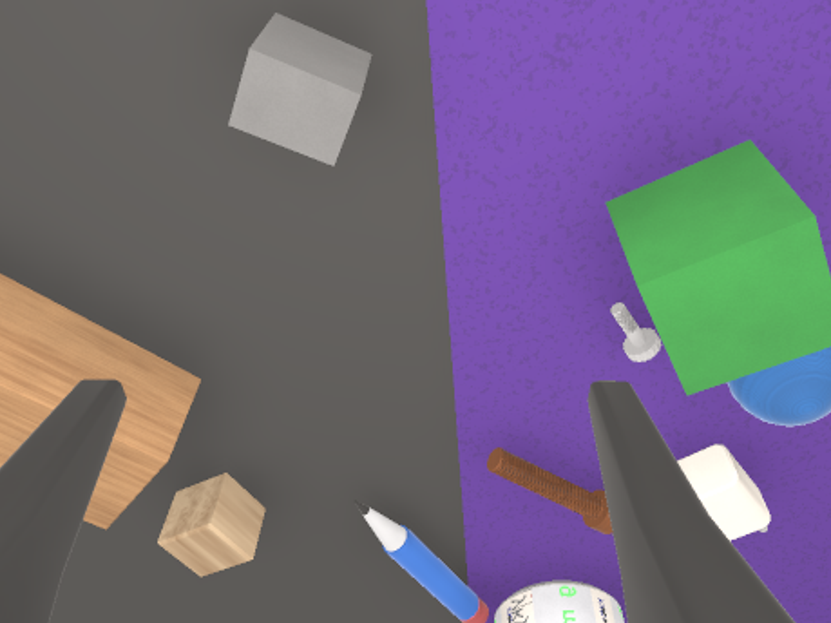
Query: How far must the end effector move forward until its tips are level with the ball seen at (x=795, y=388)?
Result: Roughly 4.1 in.
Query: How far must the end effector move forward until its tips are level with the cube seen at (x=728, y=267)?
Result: Roughly 3.7 in.
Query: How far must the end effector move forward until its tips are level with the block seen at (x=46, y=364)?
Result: Roughly 4.7 in.
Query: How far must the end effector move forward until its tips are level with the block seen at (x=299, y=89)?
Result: Roughly 4.5 in.
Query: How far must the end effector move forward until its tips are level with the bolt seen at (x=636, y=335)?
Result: Roughly 5.3 in.
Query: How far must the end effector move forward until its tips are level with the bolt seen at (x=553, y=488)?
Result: Roughly 5.1 in.
